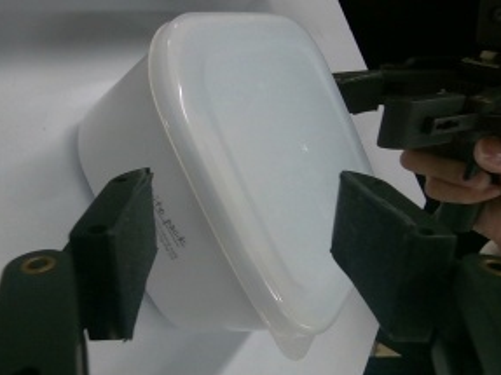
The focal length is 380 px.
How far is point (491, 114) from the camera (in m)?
0.184
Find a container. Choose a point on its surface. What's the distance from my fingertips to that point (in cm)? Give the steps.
Where the fingertips would meet: at (253, 216), depth ≈ 11.2 cm
Container: at (224, 114), depth ≈ 11.4 cm
Ahead = object depth - fingertip depth = 11.4 - 11.2 = 0.2 cm
Right of the fingertips ≈ -0.9 cm
Down from the fingertips ≈ -3.1 cm
Total distance = sqrt(ahead^2 + right^2 + down^2) = sqrt(0.2^2 + (-0.9)^2 + (-3.1)^2) = 3.2 cm
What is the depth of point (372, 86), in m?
0.223
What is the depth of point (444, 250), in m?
0.075
